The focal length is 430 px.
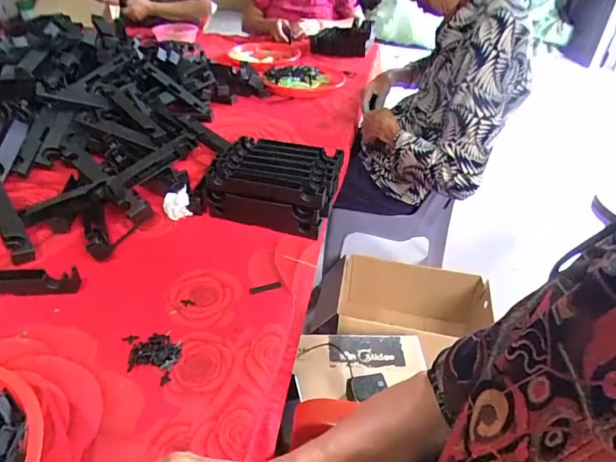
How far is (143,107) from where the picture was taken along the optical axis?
0.929m

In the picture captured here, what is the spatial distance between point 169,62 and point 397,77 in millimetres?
592

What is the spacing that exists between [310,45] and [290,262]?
44.79 inches

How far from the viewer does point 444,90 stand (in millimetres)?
882

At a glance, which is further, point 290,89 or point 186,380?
point 290,89

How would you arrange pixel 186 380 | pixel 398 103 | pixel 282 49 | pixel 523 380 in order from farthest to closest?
pixel 282 49 → pixel 398 103 → pixel 186 380 → pixel 523 380

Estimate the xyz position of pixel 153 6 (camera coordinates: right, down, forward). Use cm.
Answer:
(-63.2, -92.0, 174.3)

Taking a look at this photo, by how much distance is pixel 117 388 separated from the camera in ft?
1.552

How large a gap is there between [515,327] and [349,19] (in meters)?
1.596

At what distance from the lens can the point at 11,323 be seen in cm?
53.6

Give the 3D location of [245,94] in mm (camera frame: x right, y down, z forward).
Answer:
(-178, -386, 1211)

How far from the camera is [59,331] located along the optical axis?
0.531m

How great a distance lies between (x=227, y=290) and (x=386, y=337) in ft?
1.541

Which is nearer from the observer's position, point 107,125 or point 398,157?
point 107,125

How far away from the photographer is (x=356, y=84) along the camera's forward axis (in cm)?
136.6

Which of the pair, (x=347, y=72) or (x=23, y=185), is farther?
(x=347, y=72)

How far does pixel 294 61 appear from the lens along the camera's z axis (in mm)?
1414

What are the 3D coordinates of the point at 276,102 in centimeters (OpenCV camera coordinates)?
(-8.8, -36.3, 120.2)

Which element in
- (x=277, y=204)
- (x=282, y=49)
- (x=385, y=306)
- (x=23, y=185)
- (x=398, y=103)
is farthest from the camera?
(x=282, y=49)

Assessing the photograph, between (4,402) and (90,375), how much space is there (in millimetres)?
117

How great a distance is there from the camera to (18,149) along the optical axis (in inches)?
34.57

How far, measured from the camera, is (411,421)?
36.7 centimetres

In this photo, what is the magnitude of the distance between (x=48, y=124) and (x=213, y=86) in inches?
16.31
